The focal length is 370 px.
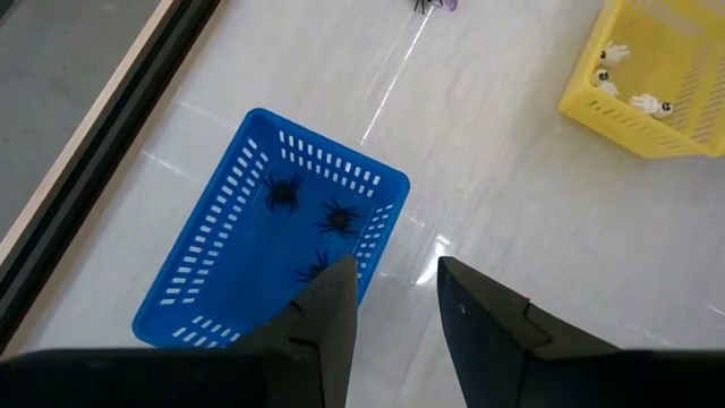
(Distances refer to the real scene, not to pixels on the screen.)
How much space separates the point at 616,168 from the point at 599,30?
113 mm

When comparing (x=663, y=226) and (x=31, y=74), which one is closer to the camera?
(x=663, y=226)

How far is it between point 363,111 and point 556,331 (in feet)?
0.85

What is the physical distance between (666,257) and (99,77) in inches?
56.66

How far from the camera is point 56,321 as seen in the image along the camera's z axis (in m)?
0.26

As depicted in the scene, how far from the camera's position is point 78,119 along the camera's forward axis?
3.633 ft

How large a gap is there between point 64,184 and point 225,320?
0.15 m

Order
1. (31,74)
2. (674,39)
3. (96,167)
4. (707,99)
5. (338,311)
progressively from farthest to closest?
(31,74) → (674,39) → (707,99) → (96,167) → (338,311)

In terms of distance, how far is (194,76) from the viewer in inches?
11.51

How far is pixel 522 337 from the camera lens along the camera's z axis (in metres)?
0.06

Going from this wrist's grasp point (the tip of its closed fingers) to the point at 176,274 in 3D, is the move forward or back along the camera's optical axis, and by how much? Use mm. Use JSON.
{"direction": "forward", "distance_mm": 113}

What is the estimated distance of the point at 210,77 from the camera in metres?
0.29

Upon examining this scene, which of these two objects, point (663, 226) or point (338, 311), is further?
point (663, 226)

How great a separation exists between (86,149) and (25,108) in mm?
1207

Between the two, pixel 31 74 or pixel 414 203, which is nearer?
pixel 414 203

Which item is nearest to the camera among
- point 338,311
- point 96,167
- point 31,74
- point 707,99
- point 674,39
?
point 338,311

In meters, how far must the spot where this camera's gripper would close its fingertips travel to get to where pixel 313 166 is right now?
0.17

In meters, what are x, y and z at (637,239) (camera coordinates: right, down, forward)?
(0.225, 0.027, 0.301)

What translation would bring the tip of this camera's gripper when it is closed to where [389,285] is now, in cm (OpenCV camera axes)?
(0.8, 4.0, 16.9)

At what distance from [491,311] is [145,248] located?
0.891 feet

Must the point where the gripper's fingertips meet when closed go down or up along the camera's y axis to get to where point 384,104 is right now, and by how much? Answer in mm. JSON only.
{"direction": "up", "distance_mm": 104}

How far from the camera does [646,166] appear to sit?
31.3 cm

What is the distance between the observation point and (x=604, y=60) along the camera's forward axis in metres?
0.31

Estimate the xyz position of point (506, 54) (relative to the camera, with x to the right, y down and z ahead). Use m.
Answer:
(0.124, -0.134, 0.319)

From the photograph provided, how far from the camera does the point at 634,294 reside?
29.4cm

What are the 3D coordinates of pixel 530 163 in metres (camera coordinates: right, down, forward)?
(0.137, -0.037, 0.304)

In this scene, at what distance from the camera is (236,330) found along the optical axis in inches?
10.04
